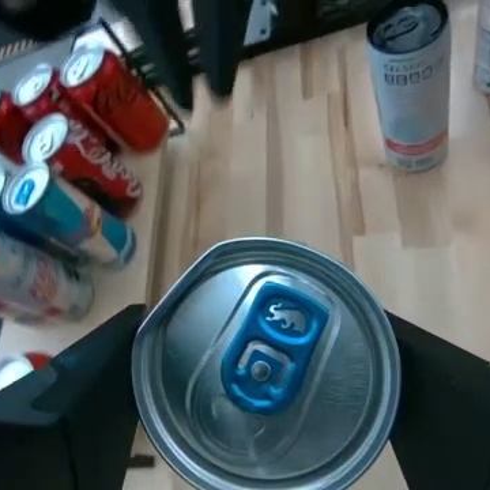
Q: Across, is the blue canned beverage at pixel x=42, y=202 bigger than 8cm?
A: No
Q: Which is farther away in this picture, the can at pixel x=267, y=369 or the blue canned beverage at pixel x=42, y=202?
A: The blue canned beverage
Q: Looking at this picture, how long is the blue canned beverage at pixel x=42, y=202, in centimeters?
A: 13.6cm
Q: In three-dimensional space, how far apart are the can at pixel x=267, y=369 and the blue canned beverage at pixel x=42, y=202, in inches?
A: 13.1in
